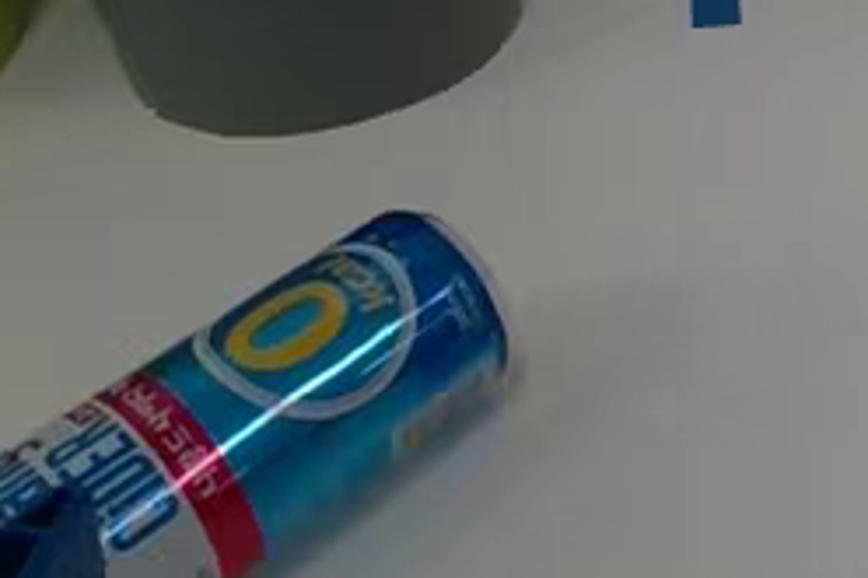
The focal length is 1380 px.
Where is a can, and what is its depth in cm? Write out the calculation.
Pixel: (306, 397)
Endpoints: (161, 354), (294, 547)
Size in pixels = √((294 - 161)² + (547 - 354)²) = 234 px
Real size ≈ 5.3 cm
Depth = focal length × real size / size in pixels = 1380 × 5.3 / 234 = 31.3 cm
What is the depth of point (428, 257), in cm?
33.5
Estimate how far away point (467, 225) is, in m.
0.430
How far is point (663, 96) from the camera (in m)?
0.486
